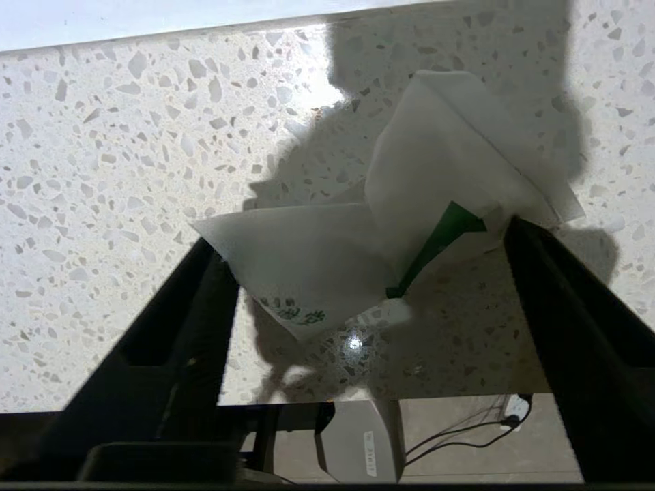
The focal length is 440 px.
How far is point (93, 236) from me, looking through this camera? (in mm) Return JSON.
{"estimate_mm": 149}
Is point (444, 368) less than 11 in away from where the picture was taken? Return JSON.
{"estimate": true}
